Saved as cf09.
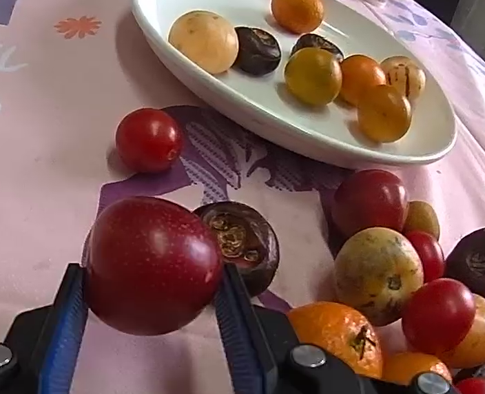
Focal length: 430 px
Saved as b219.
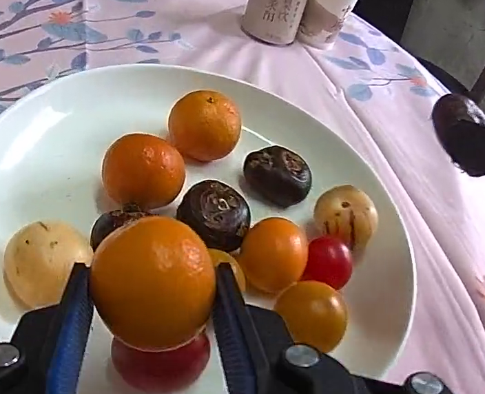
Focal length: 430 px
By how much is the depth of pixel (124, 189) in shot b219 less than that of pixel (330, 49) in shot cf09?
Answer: 0.088 metres
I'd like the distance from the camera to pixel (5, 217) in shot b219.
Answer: 0.191 metres
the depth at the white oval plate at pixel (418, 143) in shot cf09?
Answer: 0.281 metres
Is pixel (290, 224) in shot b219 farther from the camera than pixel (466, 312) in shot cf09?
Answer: yes
